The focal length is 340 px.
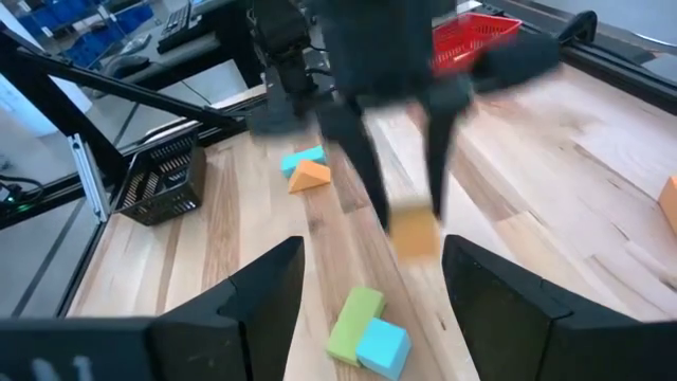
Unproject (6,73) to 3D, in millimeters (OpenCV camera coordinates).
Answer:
(-471, -167, 478)

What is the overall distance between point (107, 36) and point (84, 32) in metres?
0.40

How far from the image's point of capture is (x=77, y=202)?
2.060 feet

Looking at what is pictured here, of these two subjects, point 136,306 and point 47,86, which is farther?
point 47,86

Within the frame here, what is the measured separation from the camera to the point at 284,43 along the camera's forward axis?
1.724 ft

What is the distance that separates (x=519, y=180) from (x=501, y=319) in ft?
1.05

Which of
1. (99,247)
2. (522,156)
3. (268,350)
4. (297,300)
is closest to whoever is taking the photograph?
(268,350)

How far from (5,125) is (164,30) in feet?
13.36

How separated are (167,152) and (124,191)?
0.360 feet

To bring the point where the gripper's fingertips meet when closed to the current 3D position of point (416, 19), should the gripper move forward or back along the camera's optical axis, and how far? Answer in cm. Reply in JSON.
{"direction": "forward", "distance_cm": 4.3}

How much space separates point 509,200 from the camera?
34.2 centimetres

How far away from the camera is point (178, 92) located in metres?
0.93

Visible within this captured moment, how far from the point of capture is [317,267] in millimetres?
356

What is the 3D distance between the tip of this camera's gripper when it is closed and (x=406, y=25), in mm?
106

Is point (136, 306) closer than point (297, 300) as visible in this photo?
No

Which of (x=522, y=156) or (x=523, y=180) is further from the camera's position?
(x=522, y=156)

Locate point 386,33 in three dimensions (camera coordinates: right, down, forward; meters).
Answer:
(0.020, -0.074, 0.158)

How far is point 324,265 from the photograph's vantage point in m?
0.36

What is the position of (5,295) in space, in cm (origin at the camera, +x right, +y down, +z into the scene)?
(-165.7, 50.3, 167.6)

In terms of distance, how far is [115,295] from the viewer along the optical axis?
41.8cm

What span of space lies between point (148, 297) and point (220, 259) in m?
0.09

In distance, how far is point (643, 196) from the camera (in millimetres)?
302

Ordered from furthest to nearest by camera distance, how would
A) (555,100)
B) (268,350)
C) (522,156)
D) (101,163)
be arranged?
(101,163) → (555,100) → (522,156) → (268,350)

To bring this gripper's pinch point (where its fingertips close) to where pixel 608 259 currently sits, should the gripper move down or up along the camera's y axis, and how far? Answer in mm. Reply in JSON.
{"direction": "down", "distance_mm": 35}

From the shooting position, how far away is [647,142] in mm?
340

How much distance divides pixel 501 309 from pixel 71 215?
0.74 metres

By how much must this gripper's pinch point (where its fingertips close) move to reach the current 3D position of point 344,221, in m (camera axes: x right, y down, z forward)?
(-0.010, 0.014, 0.281)
